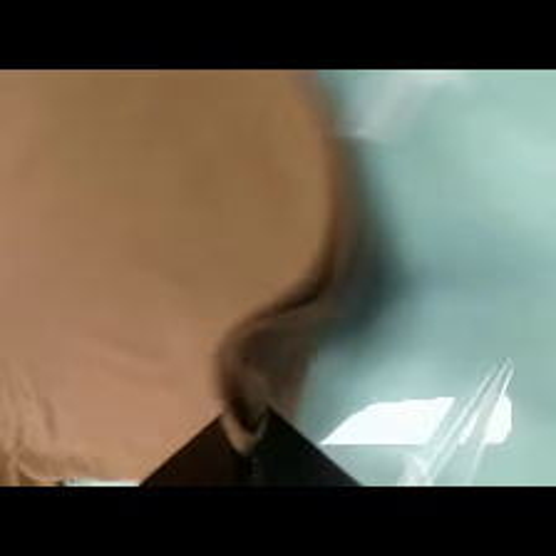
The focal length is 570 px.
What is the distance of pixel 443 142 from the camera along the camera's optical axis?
12.3 centimetres

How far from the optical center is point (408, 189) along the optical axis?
0.137 m

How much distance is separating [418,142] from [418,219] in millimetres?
19

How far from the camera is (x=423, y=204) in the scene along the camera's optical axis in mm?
136

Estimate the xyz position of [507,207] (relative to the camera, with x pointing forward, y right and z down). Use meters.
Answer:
(0.122, 0.057, -0.022)

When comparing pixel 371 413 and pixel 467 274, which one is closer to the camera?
pixel 467 274

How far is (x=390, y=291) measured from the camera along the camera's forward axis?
0.514ft

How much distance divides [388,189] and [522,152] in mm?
33

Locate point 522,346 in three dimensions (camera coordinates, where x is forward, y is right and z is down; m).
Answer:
(0.140, 0.069, 0.009)

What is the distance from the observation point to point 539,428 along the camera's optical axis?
15.2 centimetres

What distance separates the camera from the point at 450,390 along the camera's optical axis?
162 mm

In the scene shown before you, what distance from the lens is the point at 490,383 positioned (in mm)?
152

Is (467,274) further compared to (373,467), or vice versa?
(373,467)

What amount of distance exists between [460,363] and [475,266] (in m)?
0.032

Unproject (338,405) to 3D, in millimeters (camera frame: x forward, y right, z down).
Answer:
(197, 34, 33)

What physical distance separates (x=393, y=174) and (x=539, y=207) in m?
0.033

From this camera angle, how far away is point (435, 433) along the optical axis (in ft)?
0.573

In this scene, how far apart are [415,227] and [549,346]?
0.139 feet

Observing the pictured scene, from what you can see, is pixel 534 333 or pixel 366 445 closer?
pixel 534 333

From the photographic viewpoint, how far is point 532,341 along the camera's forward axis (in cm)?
13.8

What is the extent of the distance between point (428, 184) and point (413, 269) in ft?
0.079
